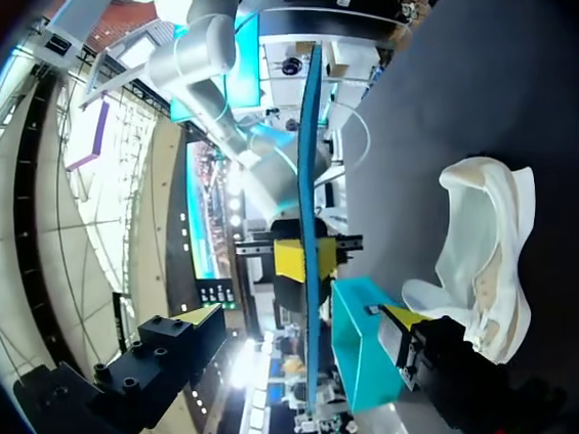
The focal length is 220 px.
Q: What's the camera depth reading for the spot at 295,58 in centimetres? Round it. Tell me briefly.
A: 266cm.
Q: Is the spot at 346,346 nearer to the point the photo was taken from than the spot at 448,82?
A: no
Q: Of the spot at 169,184 and the spot at 149,127, which has the smaller depth? Tell me briefly.
A: The spot at 149,127 is nearer the lens.
Q: How much is the distance from the spot at 295,58 to the spot at 346,346 in centimetres? Round it. Tell me briefly.
A: Close to 352cm.
Q: between the spot at 366,109 and the spot at 294,306 which is further from camera
Tell me briefly.
A: the spot at 366,109
Q: Estimate how far the spot at 149,127 lies from the spot at 366,109 in the physical scene. Report lengths in centimetres. Round it. Tell me briefly.
A: Around 619cm, point to point.
Q: How far apart are the spot at 169,184 and the spot at 448,82 in real space, point to point in centimetres? Round it. Tell me briefly.
A: Best guess: 672cm.
